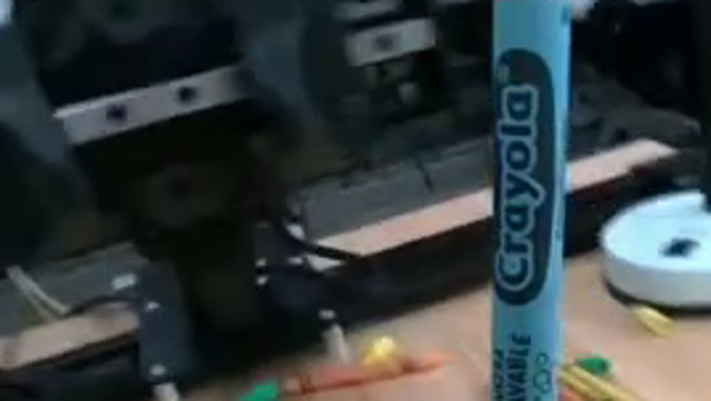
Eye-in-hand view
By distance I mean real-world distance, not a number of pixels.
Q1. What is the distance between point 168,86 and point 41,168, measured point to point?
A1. 0.043m

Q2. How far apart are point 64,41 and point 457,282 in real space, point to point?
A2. 0.365m

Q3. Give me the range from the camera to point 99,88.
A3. 0.264m

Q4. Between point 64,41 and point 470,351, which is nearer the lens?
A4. point 64,41

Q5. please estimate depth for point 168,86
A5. 0.267m

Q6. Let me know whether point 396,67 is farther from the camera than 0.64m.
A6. nope

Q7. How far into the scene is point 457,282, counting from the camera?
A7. 0.581m

